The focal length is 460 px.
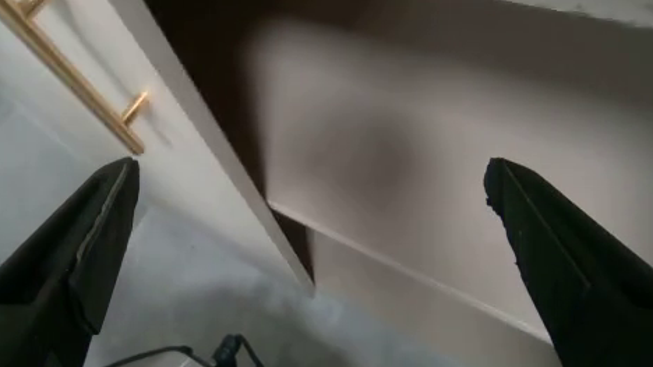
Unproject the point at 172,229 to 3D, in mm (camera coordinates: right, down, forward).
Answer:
(-307, 92, 883)

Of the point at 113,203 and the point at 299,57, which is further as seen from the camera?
the point at 299,57

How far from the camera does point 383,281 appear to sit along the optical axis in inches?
27.66

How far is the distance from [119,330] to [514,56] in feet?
2.563

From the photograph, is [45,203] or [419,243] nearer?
[419,243]

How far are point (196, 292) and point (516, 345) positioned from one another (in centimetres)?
52.5

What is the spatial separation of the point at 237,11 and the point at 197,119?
28.8 cm

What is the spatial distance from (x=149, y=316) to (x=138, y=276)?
0.083m

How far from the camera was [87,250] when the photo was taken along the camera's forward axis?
3.58 inches

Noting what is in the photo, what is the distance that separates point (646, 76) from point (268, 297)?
601 mm

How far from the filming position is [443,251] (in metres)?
0.402

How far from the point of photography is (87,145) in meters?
0.576

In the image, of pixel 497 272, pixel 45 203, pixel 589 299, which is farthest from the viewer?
pixel 45 203

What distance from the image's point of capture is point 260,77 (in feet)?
1.668

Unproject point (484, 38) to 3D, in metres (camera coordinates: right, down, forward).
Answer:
(0.163, -0.151, 0.490)

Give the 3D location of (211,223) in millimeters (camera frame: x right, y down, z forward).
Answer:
(-157, 55, 610)

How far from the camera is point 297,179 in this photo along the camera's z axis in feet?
1.499

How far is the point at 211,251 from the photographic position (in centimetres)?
84.4

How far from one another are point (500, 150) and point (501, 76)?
0.085 m

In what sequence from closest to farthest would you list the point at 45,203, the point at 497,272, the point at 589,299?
1. the point at 589,299
2. the point at 497,272
3. the point at 45,203

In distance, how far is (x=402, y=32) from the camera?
504mm

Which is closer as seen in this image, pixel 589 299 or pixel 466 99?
pixel 589 299

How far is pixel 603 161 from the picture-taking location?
16.24 inches
